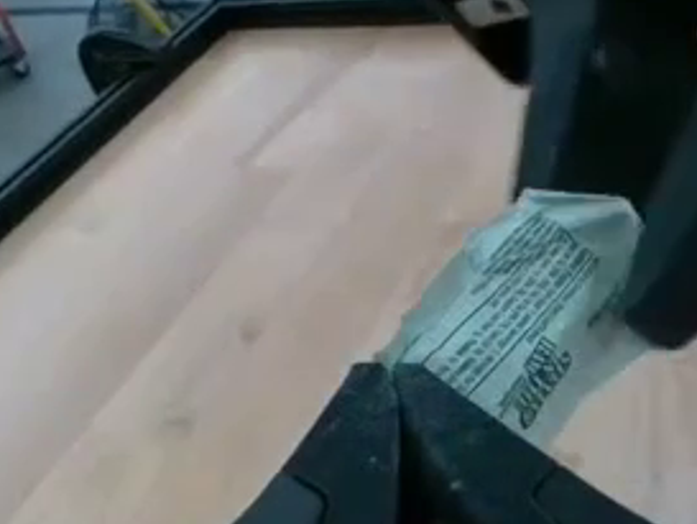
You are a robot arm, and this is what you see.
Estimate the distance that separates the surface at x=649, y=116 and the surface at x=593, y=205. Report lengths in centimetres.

4.3

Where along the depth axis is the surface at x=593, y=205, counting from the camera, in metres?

0.124

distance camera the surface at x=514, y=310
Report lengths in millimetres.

118

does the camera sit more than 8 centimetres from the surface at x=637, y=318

Yes.

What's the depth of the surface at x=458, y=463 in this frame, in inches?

3.0

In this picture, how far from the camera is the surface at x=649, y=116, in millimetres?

157

